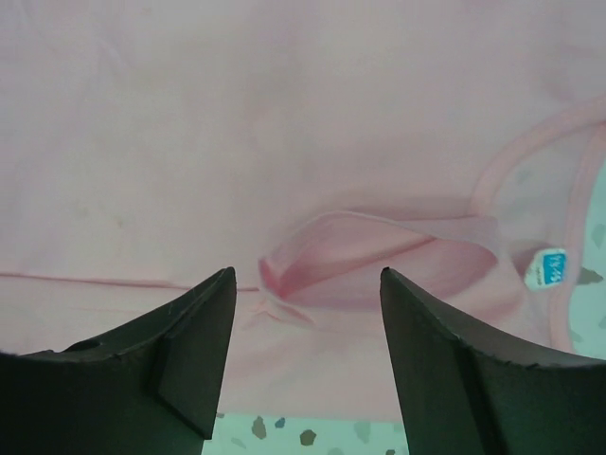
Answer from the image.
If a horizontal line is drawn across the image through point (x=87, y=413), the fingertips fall above it.
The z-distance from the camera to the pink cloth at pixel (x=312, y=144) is 0.240 m.
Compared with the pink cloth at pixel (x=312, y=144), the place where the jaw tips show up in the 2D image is lower.
